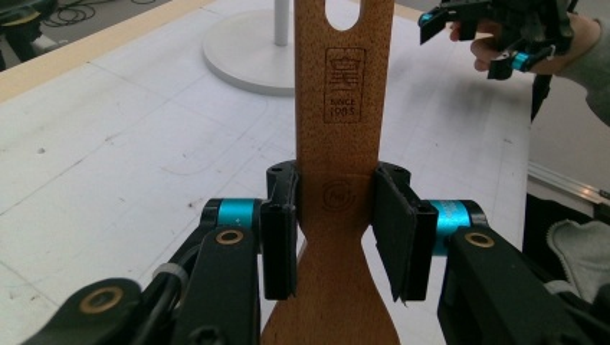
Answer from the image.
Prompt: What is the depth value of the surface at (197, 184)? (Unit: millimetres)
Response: 275 mm

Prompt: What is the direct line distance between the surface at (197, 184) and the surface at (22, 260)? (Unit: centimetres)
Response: 13.0 cm

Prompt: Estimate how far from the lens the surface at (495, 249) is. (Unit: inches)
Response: 2.6 in

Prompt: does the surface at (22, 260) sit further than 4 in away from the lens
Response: yes

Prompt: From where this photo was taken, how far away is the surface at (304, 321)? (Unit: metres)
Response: 0.101 m

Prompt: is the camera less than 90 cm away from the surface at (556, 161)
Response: no

